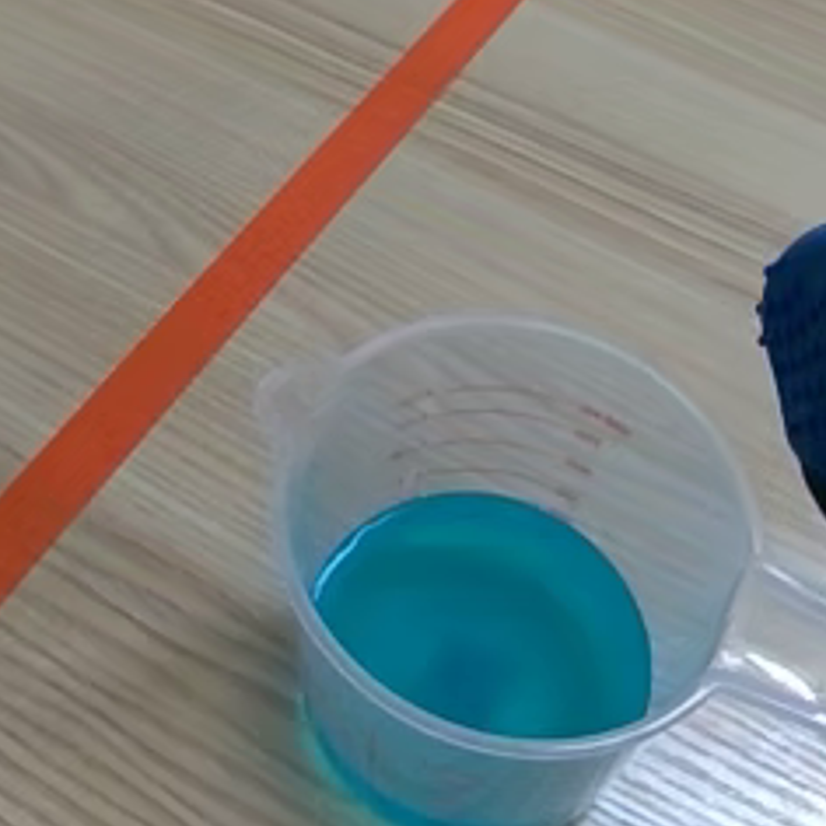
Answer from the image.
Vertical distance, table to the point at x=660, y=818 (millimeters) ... 0
